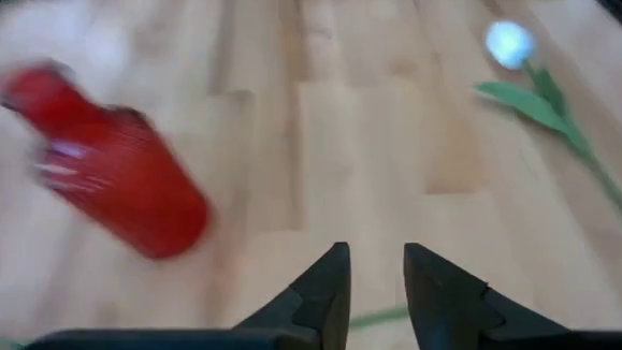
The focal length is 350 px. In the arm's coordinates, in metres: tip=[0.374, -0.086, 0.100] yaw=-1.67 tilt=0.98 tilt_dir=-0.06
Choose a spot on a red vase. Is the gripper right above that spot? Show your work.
Red vase: at (111, 170)
Spot straight below the gripper: (377, 341)
Error right in the image ≈ -0.130 m
Error up in the image ≈ 0.061 m
Image right, in the arm's axes = (cos(yaw), sin(yaw)) = (cos(-1.67), sin(-1.67)) = (-0.099, -0.995)
Image up, in the arm's axes = (-sin(yaw), cos(yaw)) = (0.995, -0.099)
Move = error right * image right + error up * image up = -0.130 * (-0.099, -0.995) + 0.061 * (0.995, -0.099) = (0.074, 0.123) m
Goal = tip + move = (0.374, -0.086) + (0.074, 0.123) = (0.448, 0.037) m
Distance to move = sqrt(0.074^2 + 0.123^2) = 0.144 m
Lined up (within 0.02 m)? 0.144 >= 0.02, so no
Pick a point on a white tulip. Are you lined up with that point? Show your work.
White tulip: at (511, 43)
Spot straight below the gripper: (377, 341)
Error right in the image ≈ 0.127 m
Error up in the image ≈ 0.233 m
Image right, in the arm's axes = (cos(yaw), sin(yaw)) = (cos(-1.67), sin(-1.67)) = (-0.099, -0.995)
Image up, in the arm's axes = (-sin(yaw), cos(yaw)) = (0.995, -0.099)
Move = error right * image right + error up * image up = 0.127 * (-0.099, -0.995) + 0.233 * (0.995, -0.099) = (0.219, -0.149) m
Goal = tip + move = (0.374, -0.086) + (0.219, -0.149) = (0.593, -0.235) m
Distance to move = sqrt(0.219^2 + (-0.149)^2) = 0.265 m
Lined up (within 0.02 m)? 0.265 >= 0.02, so no
